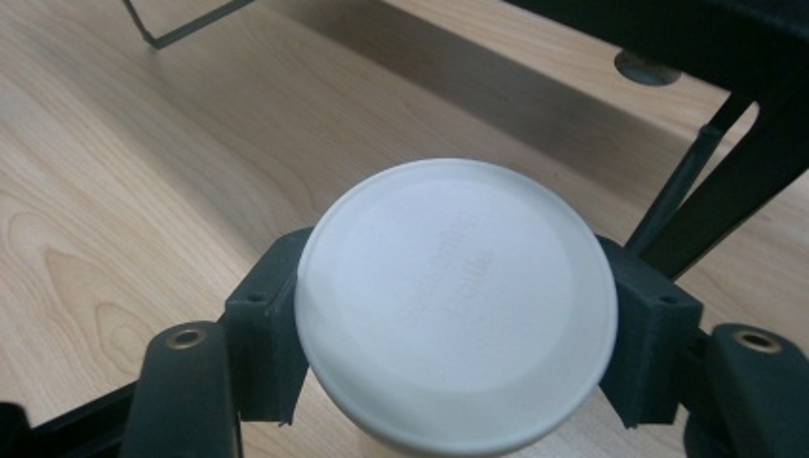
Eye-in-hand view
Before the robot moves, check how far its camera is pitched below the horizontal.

57 deg.

